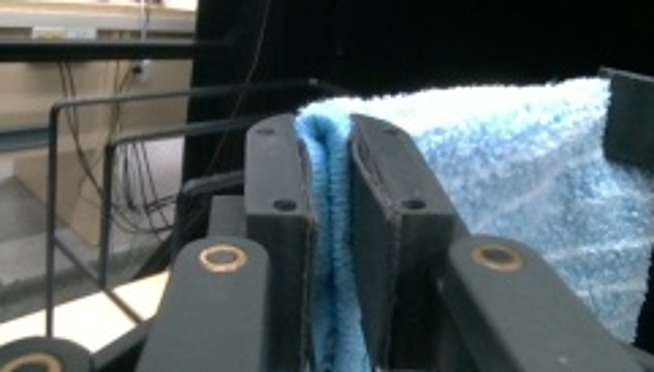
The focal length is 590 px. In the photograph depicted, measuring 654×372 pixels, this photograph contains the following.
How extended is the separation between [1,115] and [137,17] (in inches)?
17.19

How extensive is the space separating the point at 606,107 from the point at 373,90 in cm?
128.1

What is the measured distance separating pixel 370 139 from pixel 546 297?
0.129 ft

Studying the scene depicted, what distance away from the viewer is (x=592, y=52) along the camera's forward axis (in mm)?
1106

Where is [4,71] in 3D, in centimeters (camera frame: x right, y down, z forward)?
(-78.6, -27.5, 133.5)

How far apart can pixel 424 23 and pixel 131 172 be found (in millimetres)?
1065

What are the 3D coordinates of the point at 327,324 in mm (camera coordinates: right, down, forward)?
(0, 22, 99)

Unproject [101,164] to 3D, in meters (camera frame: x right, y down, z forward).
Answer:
(-0.662, -0.062, 1.667)

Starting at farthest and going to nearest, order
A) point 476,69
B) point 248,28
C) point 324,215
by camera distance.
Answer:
point 248,28, point 476,69, point 324,215

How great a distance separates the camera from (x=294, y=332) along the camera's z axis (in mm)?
84

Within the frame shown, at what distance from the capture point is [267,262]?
2.87 inches

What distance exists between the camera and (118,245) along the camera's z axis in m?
1.790

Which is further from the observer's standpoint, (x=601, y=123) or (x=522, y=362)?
(x=601, y=123)

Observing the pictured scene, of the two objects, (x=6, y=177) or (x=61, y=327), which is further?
(x=6, y=177)

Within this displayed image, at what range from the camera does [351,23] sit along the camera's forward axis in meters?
1.450

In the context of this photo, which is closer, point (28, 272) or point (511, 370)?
point (511, 370)

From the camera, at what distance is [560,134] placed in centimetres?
17.7

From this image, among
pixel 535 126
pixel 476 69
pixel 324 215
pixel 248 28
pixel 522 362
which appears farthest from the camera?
pixel 248 28

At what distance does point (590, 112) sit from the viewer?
17.9cm

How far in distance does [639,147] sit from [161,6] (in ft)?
5.312

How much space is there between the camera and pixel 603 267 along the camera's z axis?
0.192 metres

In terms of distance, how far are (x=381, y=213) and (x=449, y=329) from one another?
1.7cm

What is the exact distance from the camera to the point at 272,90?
1.528m
